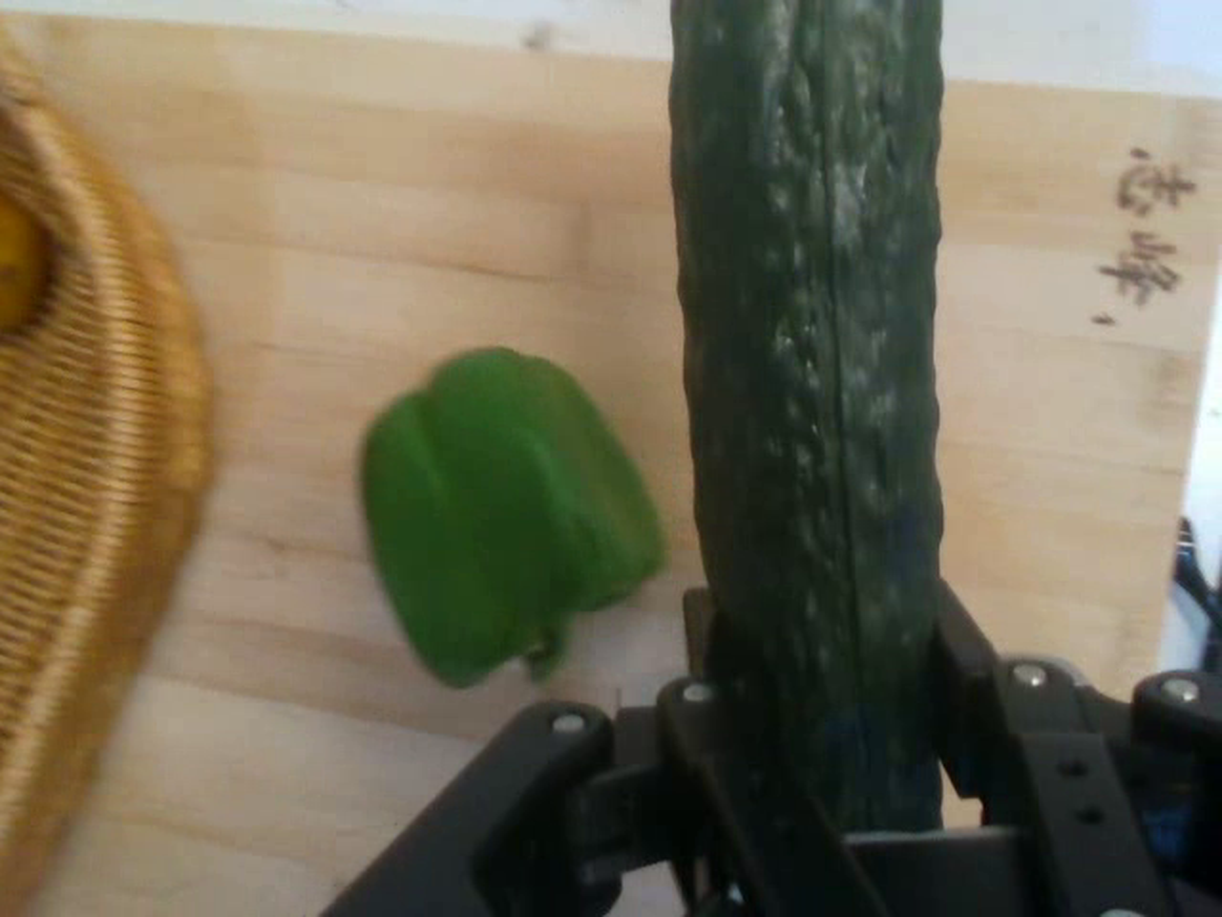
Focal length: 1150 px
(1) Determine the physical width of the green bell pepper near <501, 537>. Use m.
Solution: 0.076
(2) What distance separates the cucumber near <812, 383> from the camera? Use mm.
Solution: 145
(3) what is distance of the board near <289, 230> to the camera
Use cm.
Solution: 36.0
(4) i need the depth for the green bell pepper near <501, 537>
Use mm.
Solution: 288
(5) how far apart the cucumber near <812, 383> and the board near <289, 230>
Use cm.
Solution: 25.6
